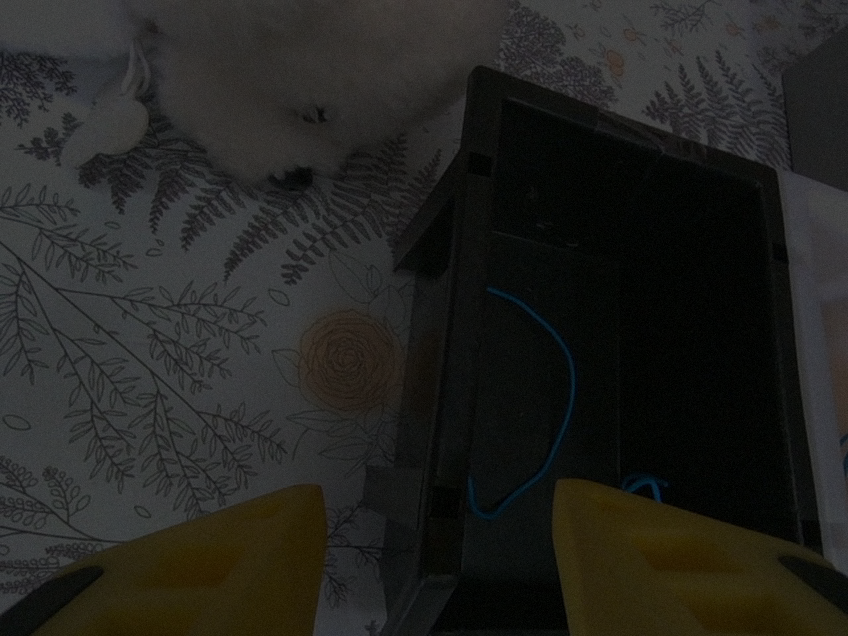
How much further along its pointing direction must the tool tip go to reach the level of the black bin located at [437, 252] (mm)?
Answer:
109 mm.
